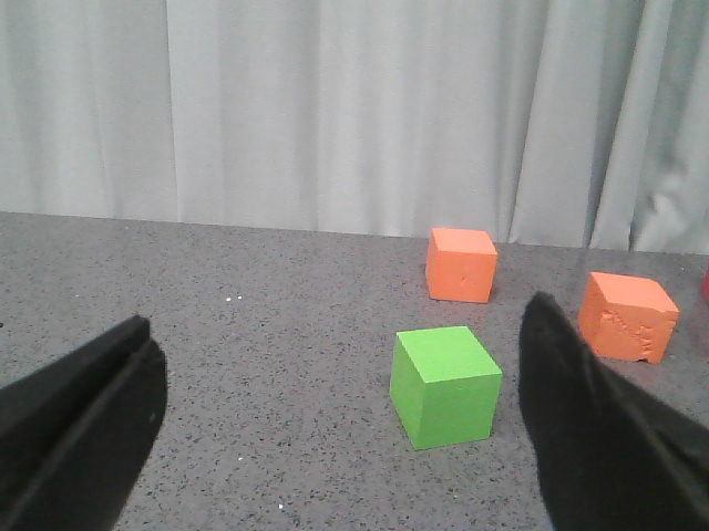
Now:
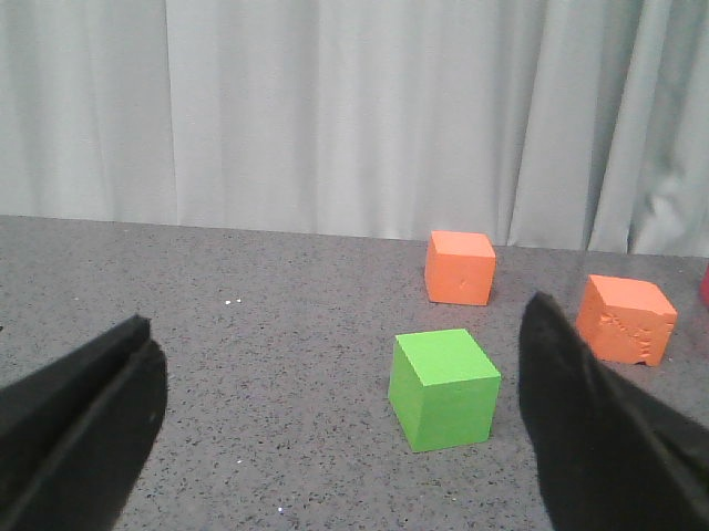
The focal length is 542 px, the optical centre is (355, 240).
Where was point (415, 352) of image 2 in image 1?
[417, 349]
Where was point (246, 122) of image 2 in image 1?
[247, 119]
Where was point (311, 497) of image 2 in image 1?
[312, 494]
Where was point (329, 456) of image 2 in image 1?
[330, 453]
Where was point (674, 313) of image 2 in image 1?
[675, 310]
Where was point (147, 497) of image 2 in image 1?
[148, 494]
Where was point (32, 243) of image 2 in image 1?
[32, 240]
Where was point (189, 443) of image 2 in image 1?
[190, 440]
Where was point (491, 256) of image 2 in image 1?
[492, 253]
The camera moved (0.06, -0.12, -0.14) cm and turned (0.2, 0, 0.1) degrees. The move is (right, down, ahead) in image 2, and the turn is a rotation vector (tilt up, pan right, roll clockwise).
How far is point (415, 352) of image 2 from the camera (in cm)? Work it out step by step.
In image 1: (417, 349)
Lens distortion: small
Corrected for the turn = (417, 349) rotated by (-0.2, 0, -0.1) degrees = (417, 351)
Parallax in x = 417 − 415 = 2 px, too small to triangulate
Estimated depth ≈ 40.4 cm
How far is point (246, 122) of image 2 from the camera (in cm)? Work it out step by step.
In image 1: (247, 119)
Lens distortion: small
Corrected for the turn = (247, 119) rotated by (-0.2, 0, -0.1) degrees = (247, 121)
Parallax in x = 247 − 246 = 1 px, too small to triangulate
Estimated depth ≈ 67.0 cm
